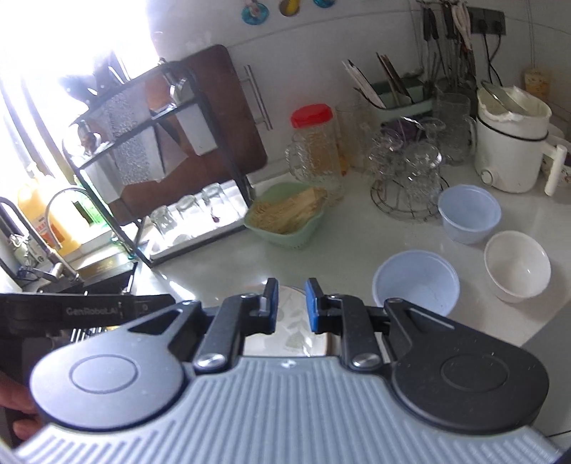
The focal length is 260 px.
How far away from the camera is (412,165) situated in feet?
1.247

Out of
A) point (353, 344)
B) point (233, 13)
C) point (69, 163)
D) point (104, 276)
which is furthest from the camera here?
point (104, 276)

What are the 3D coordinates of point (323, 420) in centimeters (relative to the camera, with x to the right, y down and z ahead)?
(0.7, 3.7, 3.6)

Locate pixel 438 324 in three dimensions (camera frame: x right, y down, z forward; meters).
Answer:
(0.047, 0.032, 0.066)

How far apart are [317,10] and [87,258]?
1.022 meters

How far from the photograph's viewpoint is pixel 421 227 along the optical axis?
1.427ft

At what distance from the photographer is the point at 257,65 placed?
20.08 inches

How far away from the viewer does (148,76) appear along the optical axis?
14.10 inches

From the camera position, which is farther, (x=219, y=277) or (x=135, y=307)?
(x=219, y=277)

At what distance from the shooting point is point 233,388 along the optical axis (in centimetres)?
4.5

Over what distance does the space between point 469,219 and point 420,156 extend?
0.558 feet

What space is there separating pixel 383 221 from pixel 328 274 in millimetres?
155

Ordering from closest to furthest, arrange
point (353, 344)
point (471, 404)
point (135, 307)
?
point (471, 404) < point (353, 344) < point (135, 307)

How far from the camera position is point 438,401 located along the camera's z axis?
3.6cm

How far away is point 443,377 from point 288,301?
0.333 metres

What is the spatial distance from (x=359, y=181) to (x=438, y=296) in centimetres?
33.9

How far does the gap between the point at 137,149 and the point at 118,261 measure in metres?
0.401

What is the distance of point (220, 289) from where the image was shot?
18.32 inches

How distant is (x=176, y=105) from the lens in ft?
1.282

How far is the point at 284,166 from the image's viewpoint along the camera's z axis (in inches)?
26.85

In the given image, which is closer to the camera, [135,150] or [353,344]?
[353,344]

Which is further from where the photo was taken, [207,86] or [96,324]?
[207,86]

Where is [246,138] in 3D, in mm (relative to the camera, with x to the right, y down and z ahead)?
(-86, -175, 539)
